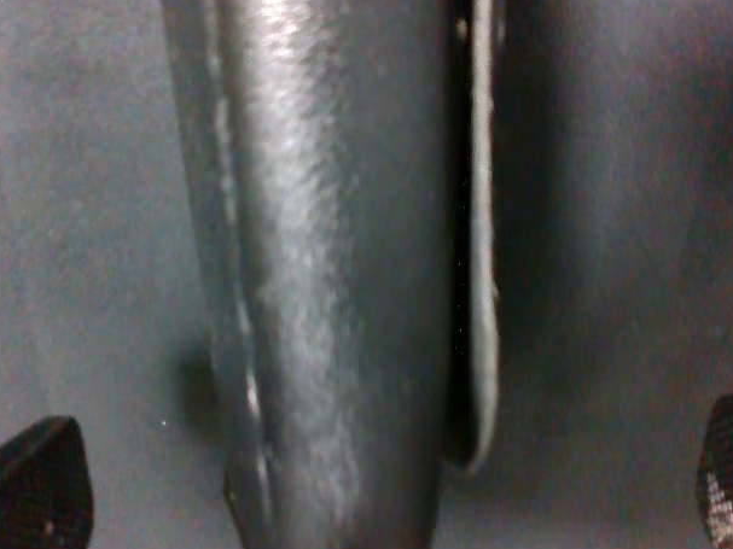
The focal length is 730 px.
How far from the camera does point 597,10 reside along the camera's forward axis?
129 millimetres

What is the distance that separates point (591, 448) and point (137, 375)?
9.9 cm

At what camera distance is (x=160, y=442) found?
0.526 ft

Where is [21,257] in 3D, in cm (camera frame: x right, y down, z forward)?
(-6.7, -0.3, 14.3)

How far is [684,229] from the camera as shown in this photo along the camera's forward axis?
0.475 feet

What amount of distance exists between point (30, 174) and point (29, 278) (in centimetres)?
2.1

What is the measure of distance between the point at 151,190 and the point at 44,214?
0.83 inches

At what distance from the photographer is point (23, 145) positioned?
135 millimetres

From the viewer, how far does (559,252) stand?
0.145m

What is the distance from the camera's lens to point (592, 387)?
15.8 centimetres

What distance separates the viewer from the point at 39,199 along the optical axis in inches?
5.48

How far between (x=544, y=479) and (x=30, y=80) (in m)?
0.133

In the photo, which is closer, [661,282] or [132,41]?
[132,41]

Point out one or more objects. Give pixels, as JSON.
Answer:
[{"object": "long matte black case", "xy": [324, 291]}]

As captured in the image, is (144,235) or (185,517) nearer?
(144,235)

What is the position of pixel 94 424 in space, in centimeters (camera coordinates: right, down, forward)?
(-5.8, 3.2, 15.8)

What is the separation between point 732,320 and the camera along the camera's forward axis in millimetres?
152
